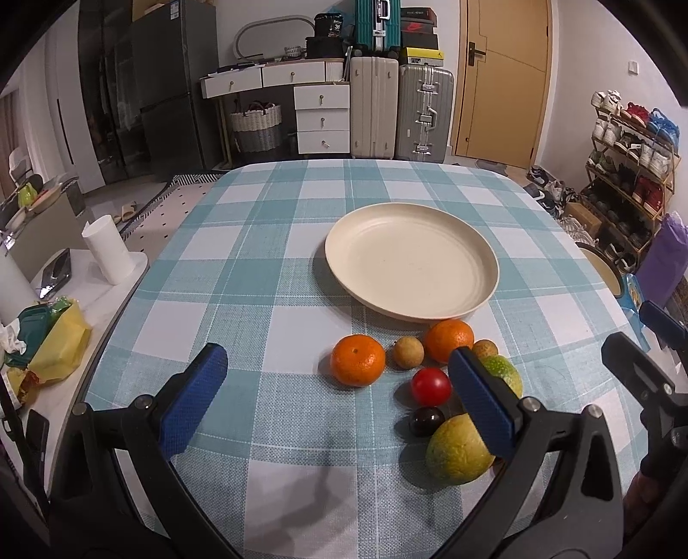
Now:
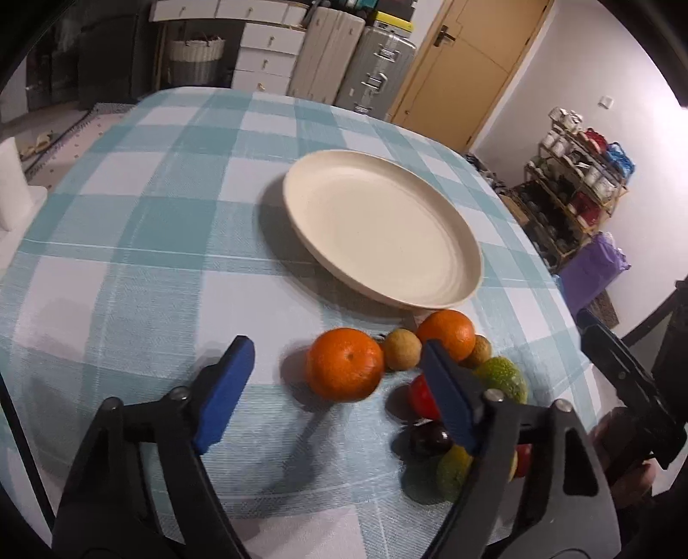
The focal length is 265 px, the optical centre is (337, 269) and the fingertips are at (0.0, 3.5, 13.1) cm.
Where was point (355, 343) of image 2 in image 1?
[361, 344]
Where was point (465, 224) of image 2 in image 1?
[486, 245]
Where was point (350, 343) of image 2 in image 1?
[357, 344]
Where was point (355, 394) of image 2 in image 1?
[360, 381]
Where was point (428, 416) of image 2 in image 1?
[423, 402]
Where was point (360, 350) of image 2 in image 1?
[363, 348]
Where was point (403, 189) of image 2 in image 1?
[431, 226]
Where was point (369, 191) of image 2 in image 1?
[398, 234]
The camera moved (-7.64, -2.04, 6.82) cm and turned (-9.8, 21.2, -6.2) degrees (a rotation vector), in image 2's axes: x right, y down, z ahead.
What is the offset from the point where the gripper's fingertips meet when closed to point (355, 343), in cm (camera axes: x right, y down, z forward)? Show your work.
Match in image 1: (361, 344)
Lens distortion: small
With the camera's turn undone = (361, 344) rotated by (9.8, -21.2, 6.2) degrees = (256, 295)
Shift in x = 256 − 355 = -99 px
Pixels from centre = 256 − 337 = -81 px
Depth = (focal length × move right − pixels from centre × move ahead) / shift = (265 × (-7.64) − (-81) × 6.82) / (-99) = (-2024.6 − (-552.42)) / (-99) = -1472.18 / (-99) = 14.9 cm
Right of the camera ≈ 1.0 cm
Down from the camera ≈ 4.3 cm
From the fingertips = (right, down, depth) − fingertips = (1.0, 4.3, 14.9) − (0.0, 3.5, 13.1) = (1.0, 0.8, 1.8) cm
Between the fingers? maybe
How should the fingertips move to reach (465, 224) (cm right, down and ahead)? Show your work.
Match in image 1: (486, 245)
Lens distortion: too large to triangulate
Depth by eye ≈ 30.1 cm
Right of the camera ≈ 16.0 cm
Down from the camera ≈ -5.7 cm
From the fingertips = (right, down, depth) − fingertips = (16.0, -5.7, 30.1) − (0.0, 3.5, 13.1) = (16.0, -9.2, 17.0) cm
Between the fingers? no
